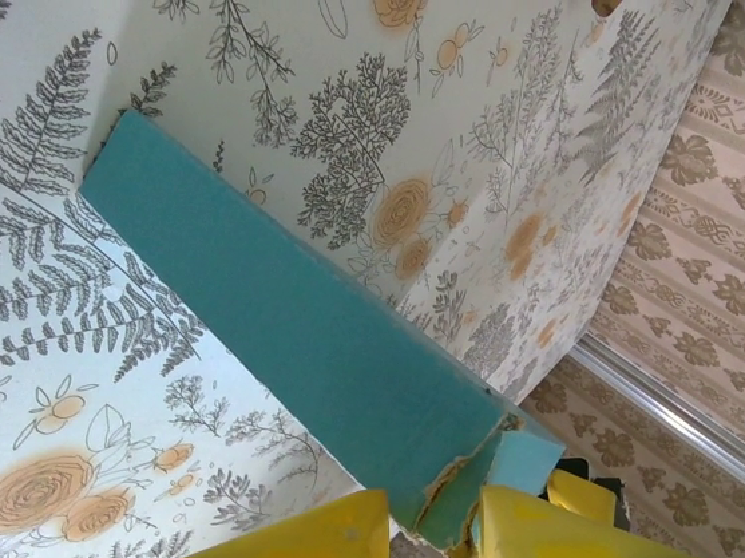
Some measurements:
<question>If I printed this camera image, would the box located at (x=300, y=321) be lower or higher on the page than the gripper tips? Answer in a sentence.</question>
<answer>The box located at (x=300, y=321) is higher in the camera image.</answer>
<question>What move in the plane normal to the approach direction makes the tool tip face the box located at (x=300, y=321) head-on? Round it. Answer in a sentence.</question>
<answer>That's 3cm left and 2cm up.</answer>
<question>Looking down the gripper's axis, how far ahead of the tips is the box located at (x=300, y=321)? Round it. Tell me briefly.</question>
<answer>3cm in the pointing direction.</answer>
